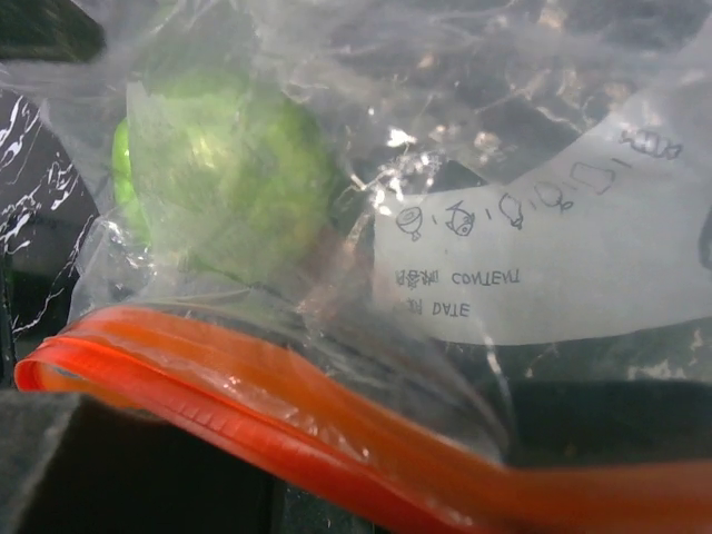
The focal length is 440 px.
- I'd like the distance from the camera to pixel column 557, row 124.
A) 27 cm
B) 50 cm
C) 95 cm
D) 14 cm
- D)
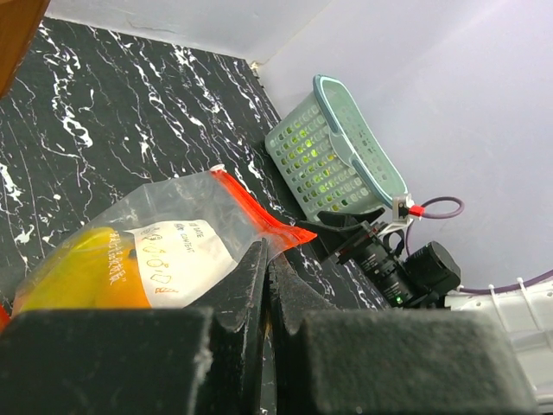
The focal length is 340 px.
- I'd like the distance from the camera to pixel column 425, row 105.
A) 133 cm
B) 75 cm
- B)
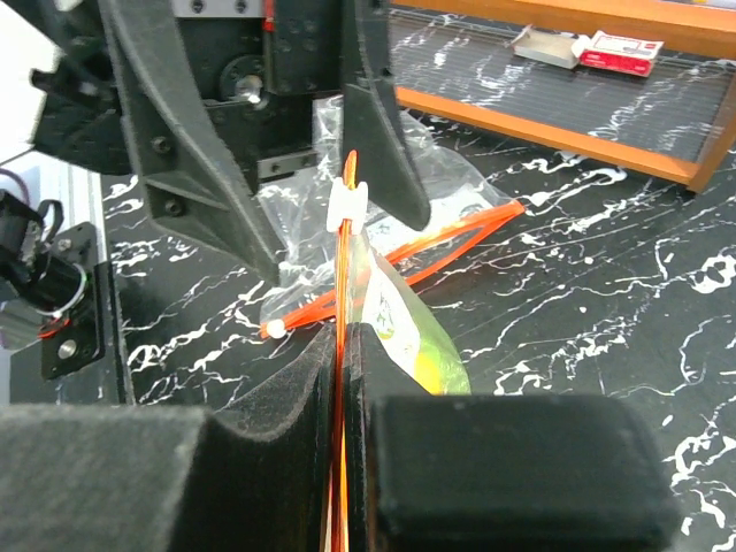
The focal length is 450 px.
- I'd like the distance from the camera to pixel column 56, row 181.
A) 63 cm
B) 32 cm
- A)
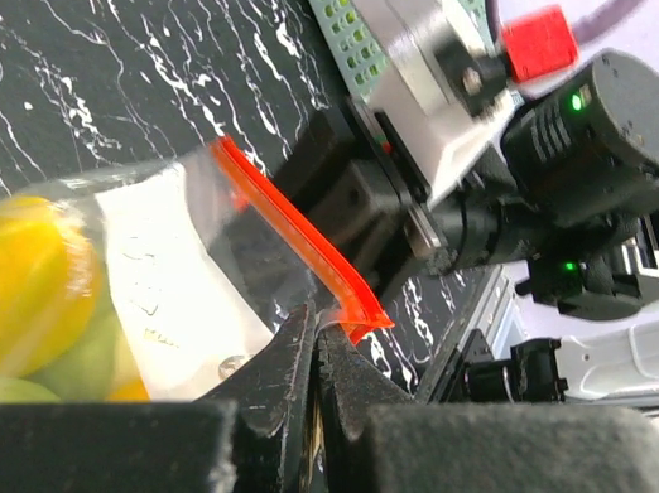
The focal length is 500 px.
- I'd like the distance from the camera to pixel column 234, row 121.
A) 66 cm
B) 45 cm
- B)
